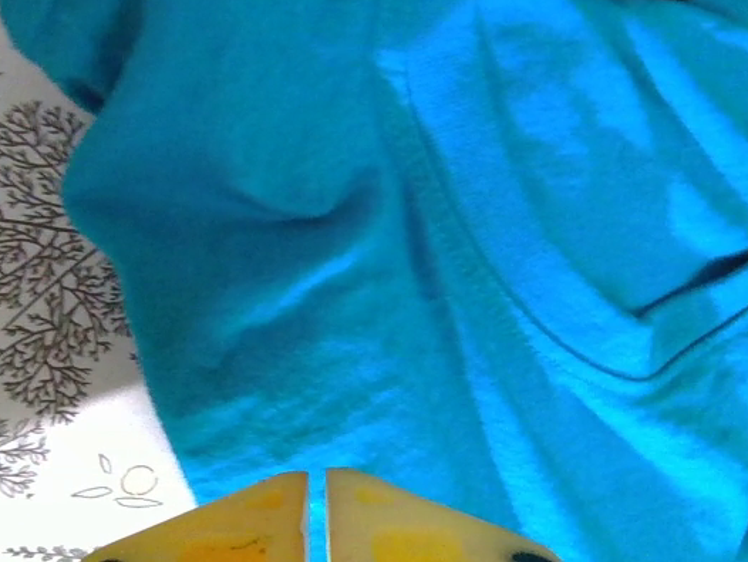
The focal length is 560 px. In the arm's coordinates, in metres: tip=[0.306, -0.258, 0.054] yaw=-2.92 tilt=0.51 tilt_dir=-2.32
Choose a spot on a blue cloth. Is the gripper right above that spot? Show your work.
Blue cloth: at (421, 205)
Spot straight below the gripper: (270, 445)
Gap right in the picture ≈ 0.036 m
Gap up in the picture ≈ 0.048 m
Picture right, in the arm's axes = (cos(yaw), sin(yaw)) = (cos(-2.92), sin(-2.92)) = (-0.976, -0.220)
Picture up, in the arm's axes = (-sin(yaw), cos(yaw)) = (0.220, -0.976)
Move = gap right × picture right + gap up × picture up = 0.036 × (-0.976, -0.220) + 0.048 × (0.220, -0.976) = (-0.025, -0.055) m
New position = tip + move = (0.306, -0.258) + (-0.025, -0.055) = (0.281, -0.313) m
Distance to move = √((-0.025)² + (-0.055)²) = 0.060 m
Lined up (within 0.02 m)? 0.060 ≥ 0.02, so no
